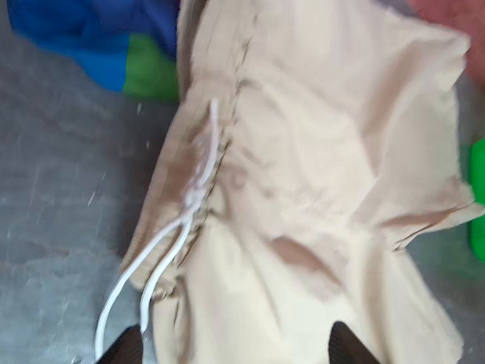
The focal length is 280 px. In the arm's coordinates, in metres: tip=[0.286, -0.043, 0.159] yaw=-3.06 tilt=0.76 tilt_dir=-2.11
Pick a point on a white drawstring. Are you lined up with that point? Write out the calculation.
White drawstring: at (195, 191)
Where the gripper would land if lowered straight down: (155, 281)
Gap right in the picture: about 0.015 m
Gap up in the picture: about 0.054 m
Picture right, in the arm's axes = (cos(yaw), sin(yaw)) = (cos(-3.06), sin(-3.06)) = (-0.997, -0.082)
Picture up, in the arm's axes = (-sin(yaw), cos(yaw)) = (0.082, -0.997)
Move = gap right * picture right + gap up * picture up = 0.015 * (-0.997, -0.082) + 0.054 * (0.082, -0.997) = (-0.011, -0.055) m
New position = tip + move = (0.286, -0.043) + (-0.011, -0.055) = (0.275, -0.098) m
Distance to move = sqrt((-0.011)^2 + (-0.055)^2) = 0.056 m
Lined up (within 0.02 m)? 0.056 >= 0.02, so no
